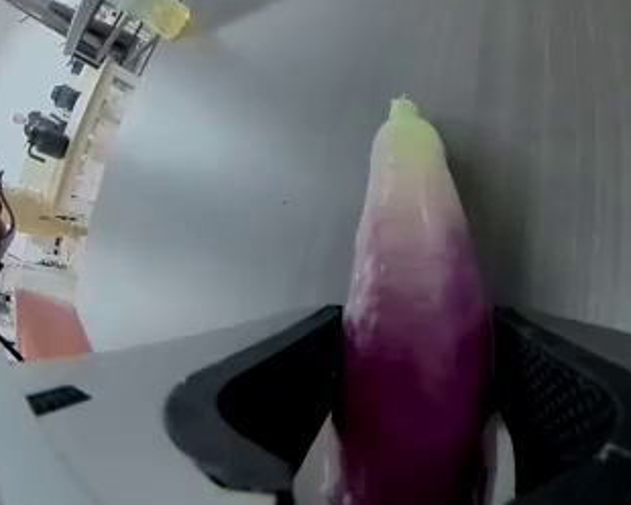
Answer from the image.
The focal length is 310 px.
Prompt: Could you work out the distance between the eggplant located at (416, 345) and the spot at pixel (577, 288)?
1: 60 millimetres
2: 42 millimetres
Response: 1: 60 millimetres

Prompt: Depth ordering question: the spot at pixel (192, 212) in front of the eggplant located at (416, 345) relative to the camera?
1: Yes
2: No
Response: 2: No

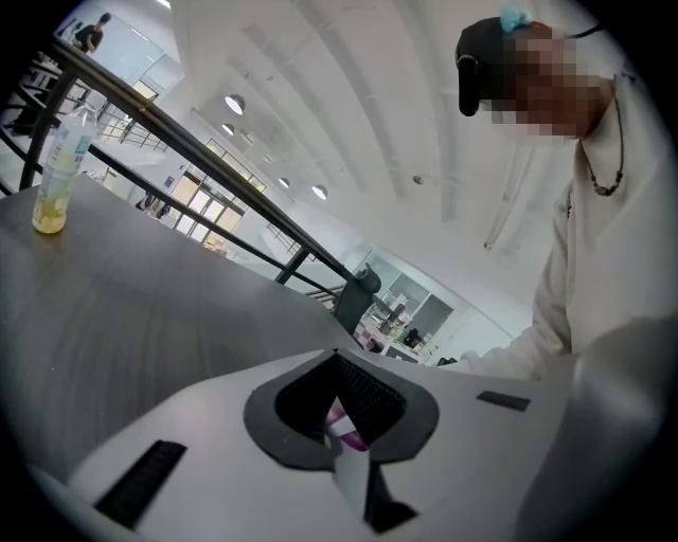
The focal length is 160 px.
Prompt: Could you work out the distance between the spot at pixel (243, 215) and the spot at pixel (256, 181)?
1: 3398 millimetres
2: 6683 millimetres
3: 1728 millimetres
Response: 3: 1728 millimetres

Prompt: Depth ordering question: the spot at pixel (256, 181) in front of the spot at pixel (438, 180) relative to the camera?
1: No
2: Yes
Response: 1: No

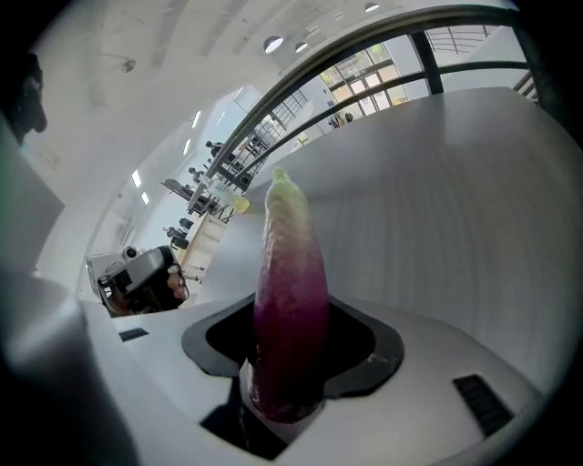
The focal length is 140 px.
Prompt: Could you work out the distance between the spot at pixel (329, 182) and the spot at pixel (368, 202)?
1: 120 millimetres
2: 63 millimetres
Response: 1: 120 millimetres

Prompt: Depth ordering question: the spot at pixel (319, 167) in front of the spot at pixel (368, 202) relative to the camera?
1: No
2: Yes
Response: 1: No

